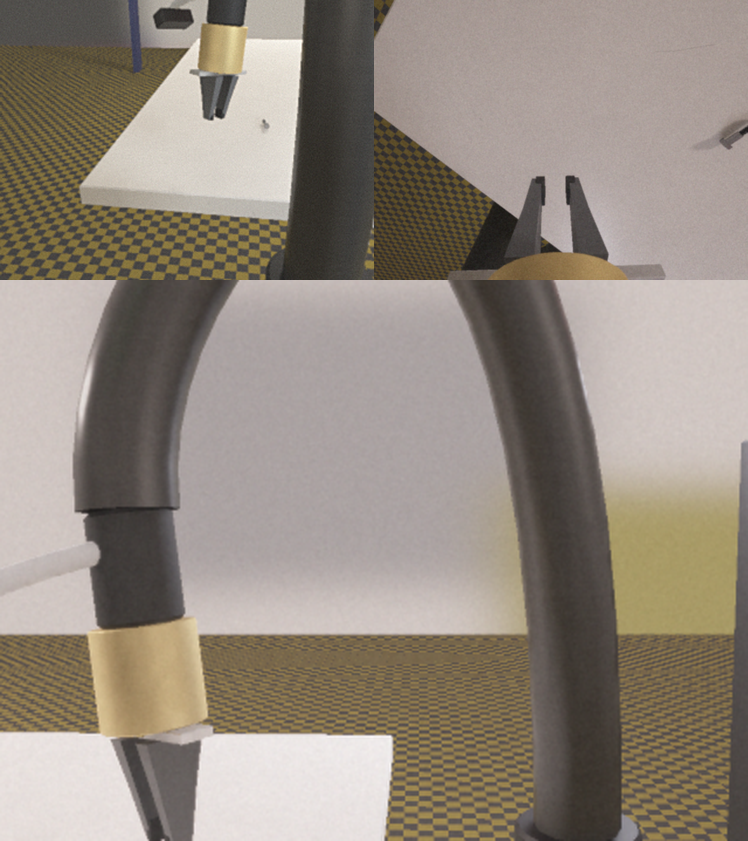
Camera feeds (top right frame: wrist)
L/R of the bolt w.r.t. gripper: Right.
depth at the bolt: 7.0 in.
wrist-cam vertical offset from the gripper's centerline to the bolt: Up: 0.7 in.
